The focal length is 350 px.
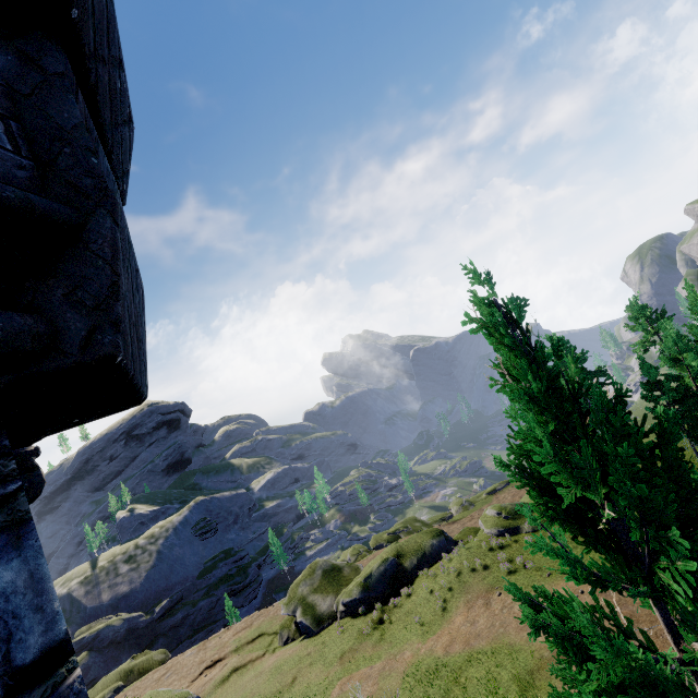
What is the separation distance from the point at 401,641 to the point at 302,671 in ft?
34.1

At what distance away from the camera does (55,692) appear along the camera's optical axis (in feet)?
3.61

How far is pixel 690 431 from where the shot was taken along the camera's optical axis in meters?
24.0

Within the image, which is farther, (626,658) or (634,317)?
(634,317)

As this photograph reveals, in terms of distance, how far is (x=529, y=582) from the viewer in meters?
23.4

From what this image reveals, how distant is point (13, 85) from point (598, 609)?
21.2 ft

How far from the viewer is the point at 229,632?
166 ft

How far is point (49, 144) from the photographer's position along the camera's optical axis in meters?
1.23

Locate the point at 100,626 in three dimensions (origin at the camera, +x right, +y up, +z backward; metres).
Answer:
(-52.83, -59.10, -74.31)

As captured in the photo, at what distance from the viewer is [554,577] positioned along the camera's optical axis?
22641mm

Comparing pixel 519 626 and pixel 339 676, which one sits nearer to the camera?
pixel 519 626

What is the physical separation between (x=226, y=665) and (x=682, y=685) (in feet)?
168

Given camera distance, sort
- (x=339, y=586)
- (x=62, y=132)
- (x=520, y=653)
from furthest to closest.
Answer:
(x=339, y=586) > (x=520, y=653) > (x=62, y=132)

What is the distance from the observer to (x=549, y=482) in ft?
14.7

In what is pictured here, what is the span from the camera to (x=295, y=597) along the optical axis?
37.9 m

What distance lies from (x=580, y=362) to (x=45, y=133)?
33734 mm

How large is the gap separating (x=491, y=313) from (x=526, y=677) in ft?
73.3

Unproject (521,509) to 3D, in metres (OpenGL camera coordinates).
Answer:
(1.91, -1.78, -3.86)

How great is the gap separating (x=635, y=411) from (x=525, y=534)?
70.7m

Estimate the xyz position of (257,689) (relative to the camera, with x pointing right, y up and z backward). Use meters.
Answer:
(-8.08, -30.23, -30.95)

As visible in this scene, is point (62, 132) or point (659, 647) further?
point (659, 647)

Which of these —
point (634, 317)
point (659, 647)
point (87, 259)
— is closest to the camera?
point (87, 259)

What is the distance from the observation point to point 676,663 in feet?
11.0
